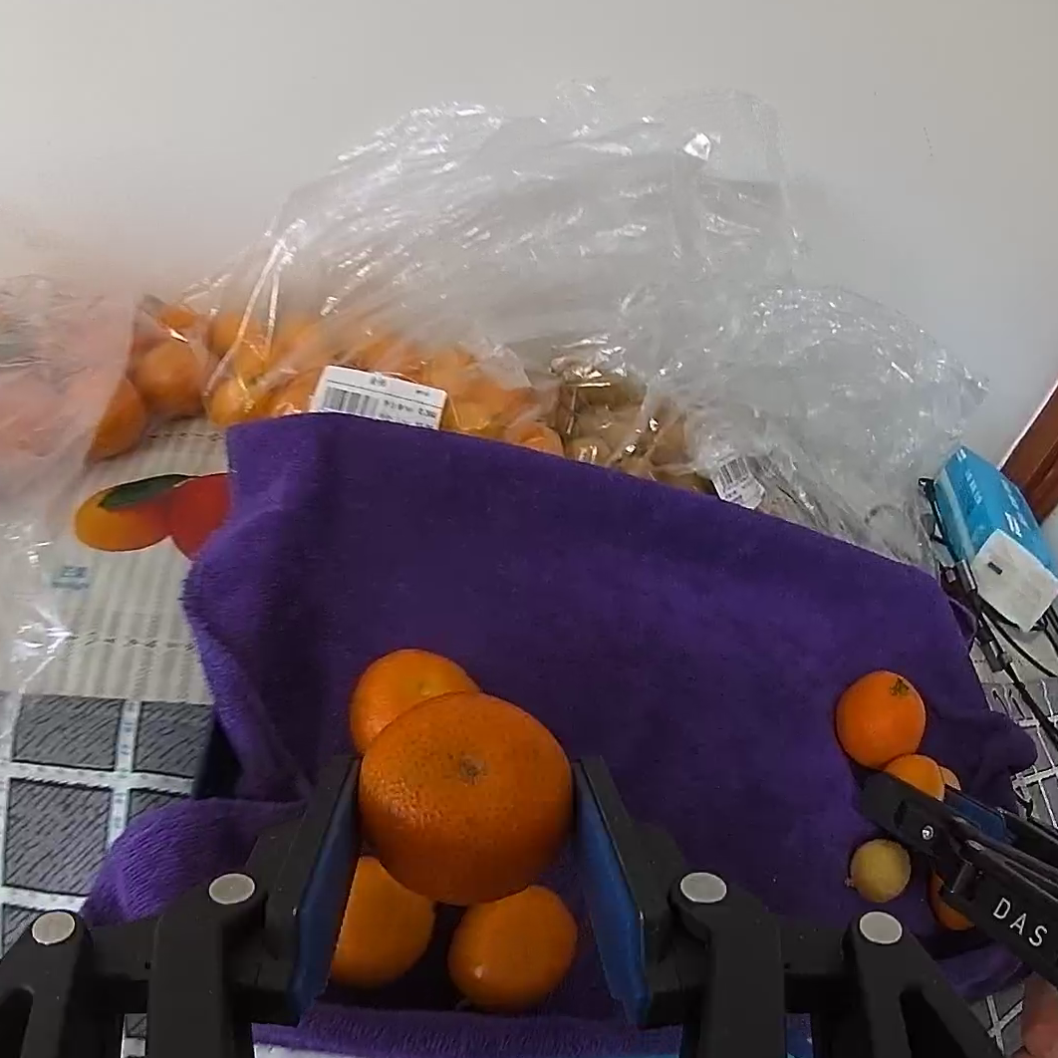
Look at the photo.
What's the depth of the orange at pixel x=466, y=803 in this frame? Report lengths in centimeters. Round it.
10
The orange at pixel x=466, y=803 width? Report lengths in centimeters. Round it.
4
I'm wondering how far the orange at pixel x=466, y=803 is from the purple towel at pixel x=682, y=637. Report lengths in centimeters. Round it.
17
